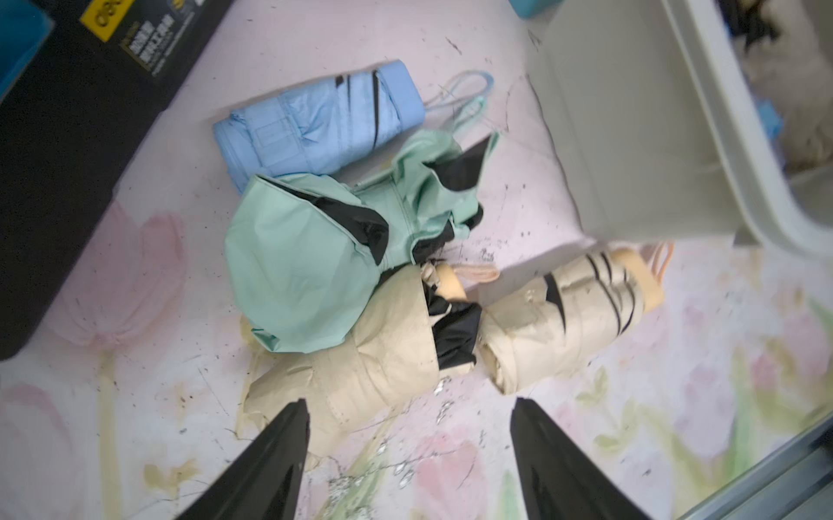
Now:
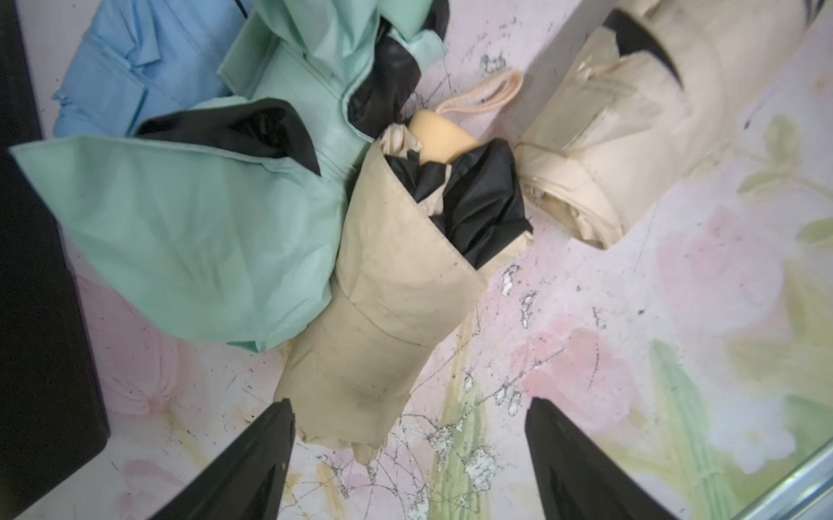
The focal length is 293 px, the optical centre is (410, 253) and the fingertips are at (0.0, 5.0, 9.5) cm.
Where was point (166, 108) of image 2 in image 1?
[300, 166]
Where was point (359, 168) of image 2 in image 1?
[395, 271]
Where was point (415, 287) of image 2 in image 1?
[405, 363]
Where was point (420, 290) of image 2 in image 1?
[406, 366]
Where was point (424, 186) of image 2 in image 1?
[434, 308]
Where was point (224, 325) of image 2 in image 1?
[281, 324]
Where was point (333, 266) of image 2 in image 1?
[355, 322]
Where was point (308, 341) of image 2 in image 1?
[309, 361]
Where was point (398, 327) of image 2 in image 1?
[381, 381]
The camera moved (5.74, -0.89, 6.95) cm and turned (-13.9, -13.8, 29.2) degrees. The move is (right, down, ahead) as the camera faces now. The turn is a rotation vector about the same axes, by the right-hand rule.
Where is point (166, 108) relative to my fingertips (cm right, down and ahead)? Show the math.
In image 1: (300, 166)
Lens distortion: small
Corrected for the turn = (300, 166) rotated by (13.9, 13.8, -29.2) degrees = (322, 145)
Shift in x = 322 - 166 = 156 px
Pixels from centre = 322 - 410 = -88 px
Depth = (focal length * move right - pixels from centre * move ahead) / shift = (293 * 5.74 - (-88) * 6.95) / 156 = (1681.82 - (-611.6)) / 156 = 2293.42 / 156 = 14.7 cm
Right of the camera: about -12.3 cm
Down from the camera: about -6.8 cm
Offset = (right, down, depth) - fingertips = (-12.3, -6.8, 14.7) - (0.0, 5.0, 9.5) = (-12.3, -11.8, 5.2) cm
Would closing now pinch that exact spot? no
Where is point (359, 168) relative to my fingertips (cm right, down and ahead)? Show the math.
In image 1: (395, 271)
Lens distortion: small
Corrected for the turn = (395, 271) rotated by (13.9, 13.8, -29.2) degrees = (457, 189)
Shift in x = 457 - 359 = 98 px
Pixels from centre = 457 - 410 = 47 px
Depth = (focal length * move right - pixels from centre * move ahead) / shift = (293 * 5.74 - 47 * 6.95) / 98 = (1681.82 - 326.65) / 98 = 1355.17 / 98 = 13.8 cm
Right of the camera: about -2.4 cm
Down from the camera: about -3.7 cm
Offset = (right, down, depth) - fingertips = (-2.4, -3.7, 13.8) - (0.0, 5.0, 9.5) = (-2.4, -8.7, 4.3) cm
Would closing now pinch that exact spot? no
